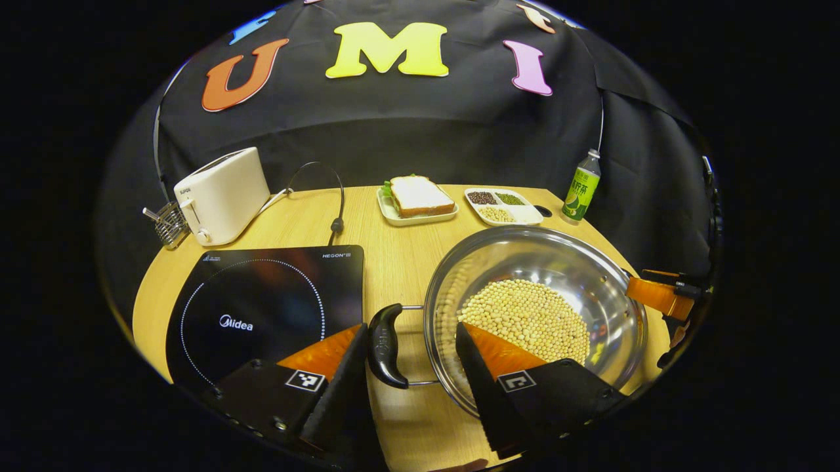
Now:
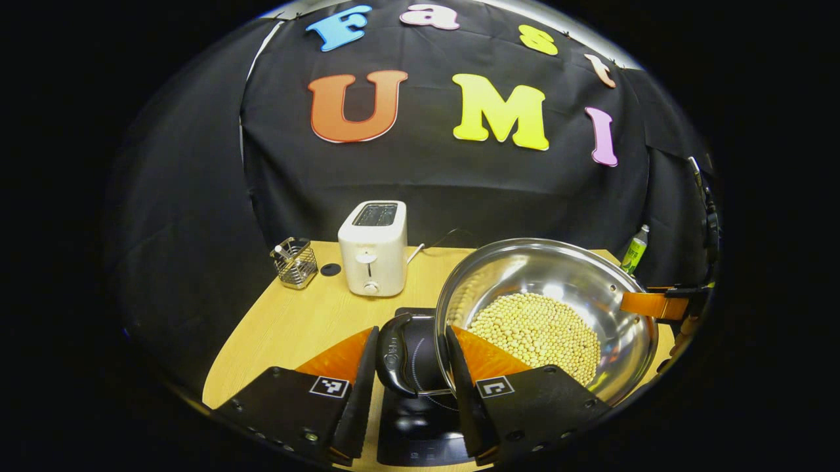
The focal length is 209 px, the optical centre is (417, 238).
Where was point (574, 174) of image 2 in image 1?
[488, 99]
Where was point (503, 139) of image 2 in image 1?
[385, 70]
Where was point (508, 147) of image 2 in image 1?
[394, 77]
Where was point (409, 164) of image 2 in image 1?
[278, 113]
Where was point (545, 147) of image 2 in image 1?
[443, 73]
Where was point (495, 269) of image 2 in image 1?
moved
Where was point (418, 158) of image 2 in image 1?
[287, 104]
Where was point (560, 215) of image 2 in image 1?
[473, 149]
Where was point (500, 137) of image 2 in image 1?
[381, 69]
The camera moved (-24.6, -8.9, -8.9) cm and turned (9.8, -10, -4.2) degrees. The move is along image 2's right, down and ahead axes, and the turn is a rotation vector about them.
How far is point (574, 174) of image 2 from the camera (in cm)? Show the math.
Match in image 1: (488, 99)
Lens distortion: too large to triangulate
Estimated depth ≈ 56.8 cm
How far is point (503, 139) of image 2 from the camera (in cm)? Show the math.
Match in image 1: (385, 70)
Lens distortion: too large to triangulate
Estimated depth ≈ 54.9 cm
